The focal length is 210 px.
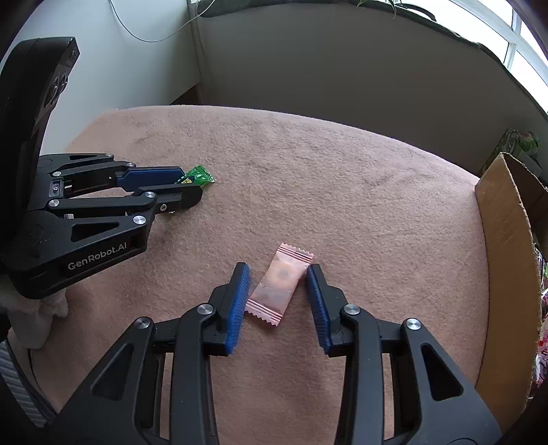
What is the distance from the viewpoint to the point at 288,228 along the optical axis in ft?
0.466

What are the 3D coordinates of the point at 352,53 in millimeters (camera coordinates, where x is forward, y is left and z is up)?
(416, -210, 443)

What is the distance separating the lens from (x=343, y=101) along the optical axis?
0.556 m

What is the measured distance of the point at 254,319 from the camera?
0.110 m

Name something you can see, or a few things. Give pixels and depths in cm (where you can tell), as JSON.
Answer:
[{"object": "cardboard box", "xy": [503, 267]}, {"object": "pink candy", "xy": [279, 284], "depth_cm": 11.6}]

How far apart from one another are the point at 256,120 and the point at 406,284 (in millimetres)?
207

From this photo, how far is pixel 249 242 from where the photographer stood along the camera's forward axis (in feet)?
0.448

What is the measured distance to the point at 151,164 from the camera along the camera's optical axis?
0.182 meters

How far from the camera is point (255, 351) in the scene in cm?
10.0

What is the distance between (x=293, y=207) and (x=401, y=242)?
8.5cm

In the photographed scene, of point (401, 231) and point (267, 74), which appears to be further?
point (267, 74)

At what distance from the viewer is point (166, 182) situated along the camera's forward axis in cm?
15.0

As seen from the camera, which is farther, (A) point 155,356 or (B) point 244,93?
(B) point 244,93

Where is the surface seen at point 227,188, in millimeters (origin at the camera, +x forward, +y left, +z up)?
(162, 37, 22)

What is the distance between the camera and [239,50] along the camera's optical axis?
0.497m

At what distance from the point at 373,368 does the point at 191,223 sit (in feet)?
0.459

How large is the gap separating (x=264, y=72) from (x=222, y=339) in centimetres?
68.9
